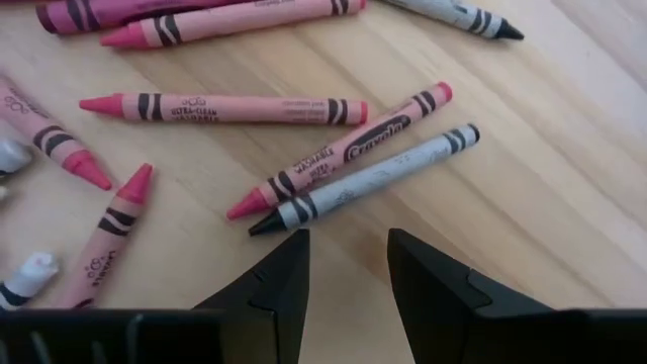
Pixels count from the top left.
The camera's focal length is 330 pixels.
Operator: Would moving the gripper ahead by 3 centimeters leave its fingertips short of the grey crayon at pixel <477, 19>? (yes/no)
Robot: yes
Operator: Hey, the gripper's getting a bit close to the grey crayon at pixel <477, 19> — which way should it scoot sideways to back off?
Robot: left
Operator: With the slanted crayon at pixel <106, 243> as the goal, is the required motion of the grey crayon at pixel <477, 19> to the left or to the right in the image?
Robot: left
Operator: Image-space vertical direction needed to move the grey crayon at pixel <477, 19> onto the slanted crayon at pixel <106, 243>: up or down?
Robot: down
